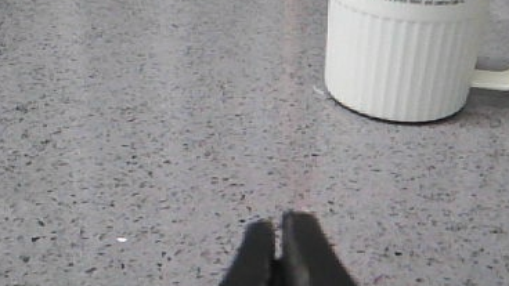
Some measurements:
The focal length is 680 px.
Report fingertip-to-cup at pixel [419, 10] range. Round it. Tell me briefly.
Around 8 in, I'd say.
